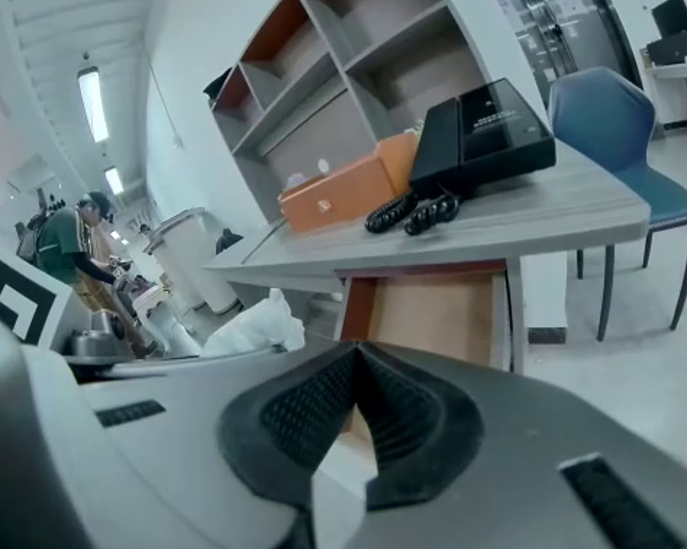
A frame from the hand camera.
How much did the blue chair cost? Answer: Can't tell from the photo
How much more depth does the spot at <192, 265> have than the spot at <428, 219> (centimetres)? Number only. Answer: 125.7
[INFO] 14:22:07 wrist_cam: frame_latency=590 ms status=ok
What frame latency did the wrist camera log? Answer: The log gives a frame latency of 590 ms.
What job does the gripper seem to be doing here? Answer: Possibly opening or closing a drawer
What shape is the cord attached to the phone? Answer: The cord is coiled like a spring.
